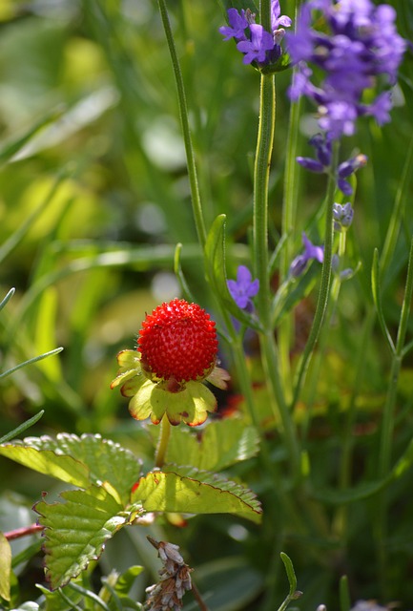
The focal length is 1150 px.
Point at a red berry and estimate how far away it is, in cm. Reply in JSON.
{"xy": [177, 342], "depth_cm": 16.9}
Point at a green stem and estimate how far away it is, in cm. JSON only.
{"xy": [261, 266], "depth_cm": 18.6}
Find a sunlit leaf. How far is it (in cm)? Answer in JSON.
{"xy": [195, 494], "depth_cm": 17.0}
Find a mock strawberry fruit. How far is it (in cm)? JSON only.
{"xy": [173, 366], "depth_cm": 16.9}
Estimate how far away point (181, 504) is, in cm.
17.1
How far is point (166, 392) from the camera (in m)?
0.17
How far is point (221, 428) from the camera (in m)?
0.19
